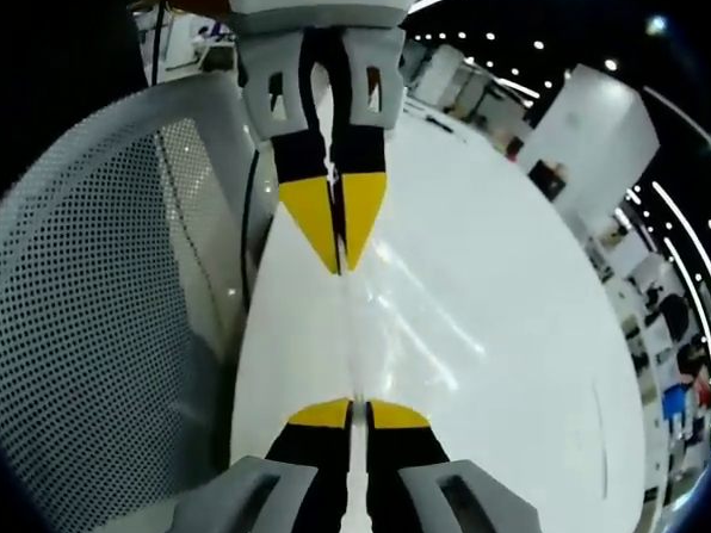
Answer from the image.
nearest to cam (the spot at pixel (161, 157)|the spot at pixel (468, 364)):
The spot at pixel (161, 157).
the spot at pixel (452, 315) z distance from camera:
0.260m.
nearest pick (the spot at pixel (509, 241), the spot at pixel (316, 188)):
The spot at pixel (316, 188).
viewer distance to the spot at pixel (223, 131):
0.182m.
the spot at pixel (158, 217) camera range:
0.135m.
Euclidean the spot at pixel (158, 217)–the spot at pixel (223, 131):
0.101m.
